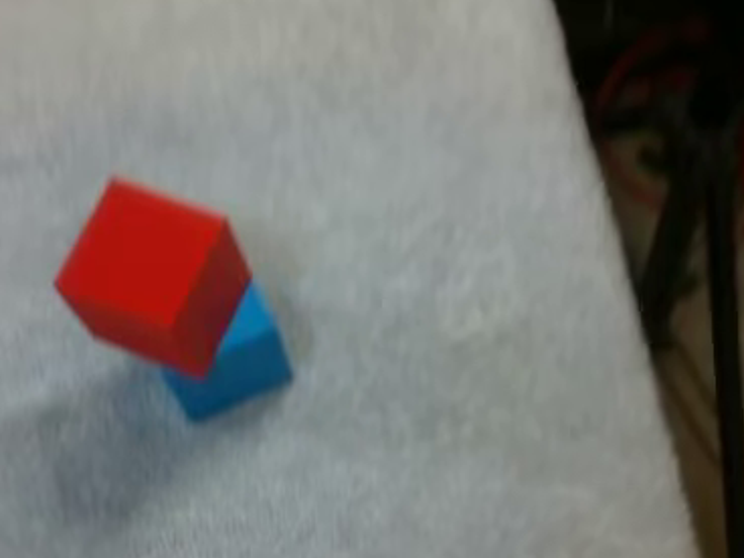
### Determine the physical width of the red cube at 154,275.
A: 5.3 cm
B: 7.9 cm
A

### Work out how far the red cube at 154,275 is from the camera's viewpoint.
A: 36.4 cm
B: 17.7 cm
A

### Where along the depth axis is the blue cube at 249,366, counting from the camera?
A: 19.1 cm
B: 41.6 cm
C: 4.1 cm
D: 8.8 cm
B

